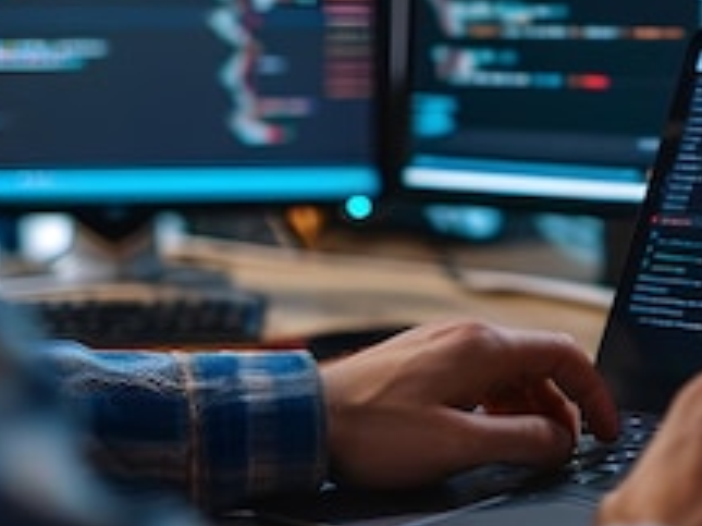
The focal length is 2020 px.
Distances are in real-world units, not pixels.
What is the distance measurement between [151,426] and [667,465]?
352mm

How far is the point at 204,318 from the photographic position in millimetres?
1582

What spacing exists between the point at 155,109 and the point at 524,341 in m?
0.79

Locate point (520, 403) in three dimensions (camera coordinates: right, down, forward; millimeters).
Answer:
(90, 75, 1074)

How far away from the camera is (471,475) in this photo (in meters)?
1.03

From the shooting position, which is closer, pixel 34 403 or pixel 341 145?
pixel 34 403

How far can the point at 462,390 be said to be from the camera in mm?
1038

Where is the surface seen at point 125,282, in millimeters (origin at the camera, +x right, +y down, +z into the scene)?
(-197, 16, 1825)

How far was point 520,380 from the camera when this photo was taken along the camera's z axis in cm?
106

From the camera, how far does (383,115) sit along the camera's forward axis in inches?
68.9

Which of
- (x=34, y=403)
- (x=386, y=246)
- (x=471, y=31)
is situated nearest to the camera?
(x=34, y=403)

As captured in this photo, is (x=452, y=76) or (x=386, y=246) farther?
(x=386, y=246)

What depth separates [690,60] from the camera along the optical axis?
1194 millimetres

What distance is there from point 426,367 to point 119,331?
56 cm

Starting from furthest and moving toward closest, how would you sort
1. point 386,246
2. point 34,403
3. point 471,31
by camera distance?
point 386,246, point 471,31, point 34,403

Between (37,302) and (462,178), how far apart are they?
0.36m

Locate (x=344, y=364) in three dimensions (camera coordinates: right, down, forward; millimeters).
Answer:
(-3, 52, 1056)

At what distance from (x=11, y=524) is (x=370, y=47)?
4.29ft

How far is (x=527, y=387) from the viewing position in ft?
3.51

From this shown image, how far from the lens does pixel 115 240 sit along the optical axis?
1840mm

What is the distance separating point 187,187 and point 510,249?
0.32 meters

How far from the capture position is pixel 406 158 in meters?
1.62

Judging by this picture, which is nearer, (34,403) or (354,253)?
(34,403)
